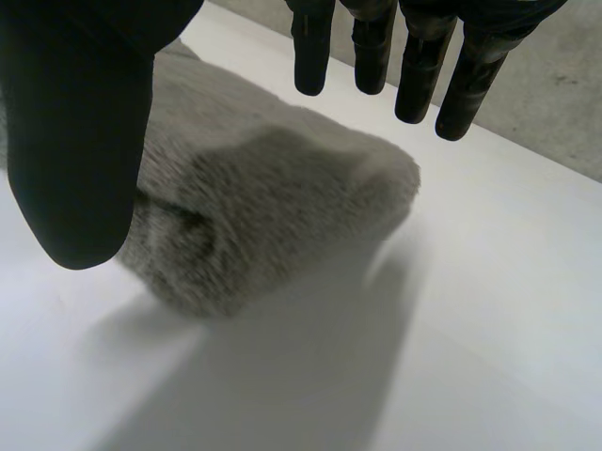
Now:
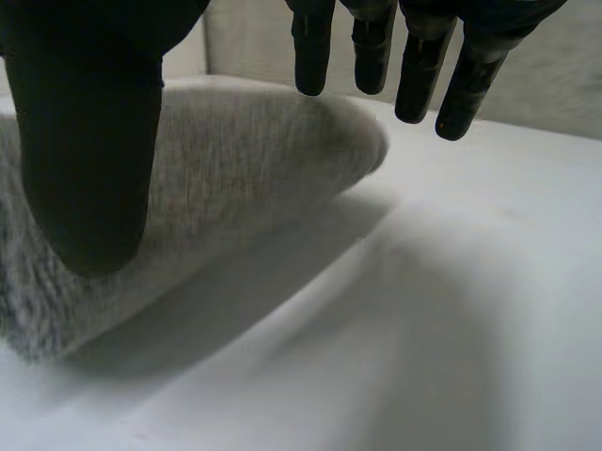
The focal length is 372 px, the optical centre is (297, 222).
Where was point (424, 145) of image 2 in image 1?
[282, 65]
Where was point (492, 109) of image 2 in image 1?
[351, 55]
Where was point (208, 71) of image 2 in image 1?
out of view
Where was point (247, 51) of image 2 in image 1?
out of view
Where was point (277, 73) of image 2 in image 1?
out of view
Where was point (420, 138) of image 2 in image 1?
[282, 60]
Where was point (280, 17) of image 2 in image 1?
out of view
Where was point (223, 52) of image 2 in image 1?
out of view
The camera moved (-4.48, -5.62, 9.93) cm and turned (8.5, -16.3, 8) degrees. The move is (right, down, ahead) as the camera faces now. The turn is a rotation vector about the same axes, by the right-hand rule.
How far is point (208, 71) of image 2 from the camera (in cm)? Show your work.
Match in image 1: out of view, so can't triangulate
Estimated depth ≈ 91.3 cm
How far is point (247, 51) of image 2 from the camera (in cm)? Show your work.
Match in image 1: out of view, so can't triangulate
Estimated depth ≈ 82.4 cm
